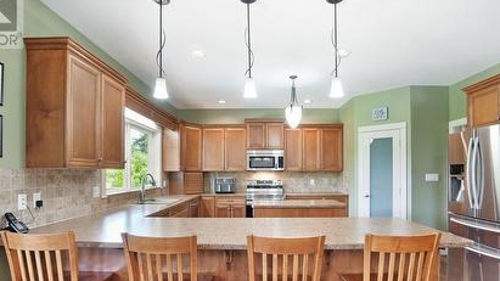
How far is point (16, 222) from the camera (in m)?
2.039
